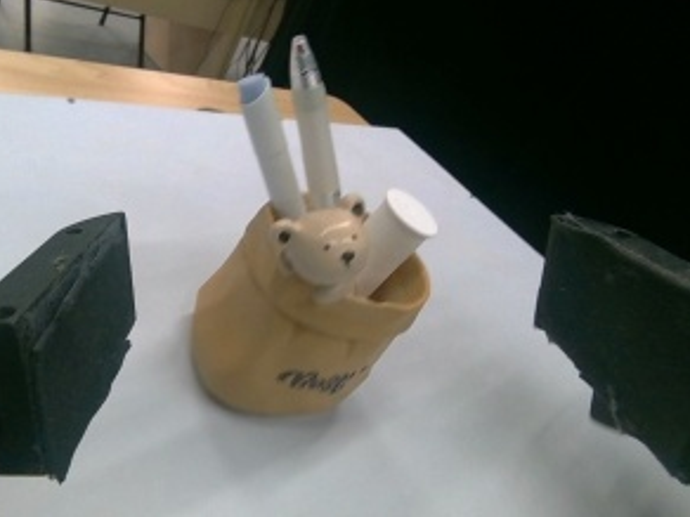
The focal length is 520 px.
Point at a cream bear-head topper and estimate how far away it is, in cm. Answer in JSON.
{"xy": [320, 239], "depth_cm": 16.6}
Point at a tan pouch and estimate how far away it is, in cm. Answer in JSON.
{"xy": [289, 350], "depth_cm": 19.5}
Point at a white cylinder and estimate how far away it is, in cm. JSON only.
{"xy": [400, 225], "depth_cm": 20.4}
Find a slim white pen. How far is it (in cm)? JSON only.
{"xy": [263, 123], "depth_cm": 18.2}
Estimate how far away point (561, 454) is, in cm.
29.4
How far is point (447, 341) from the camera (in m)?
0.332
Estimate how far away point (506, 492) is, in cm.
25.4
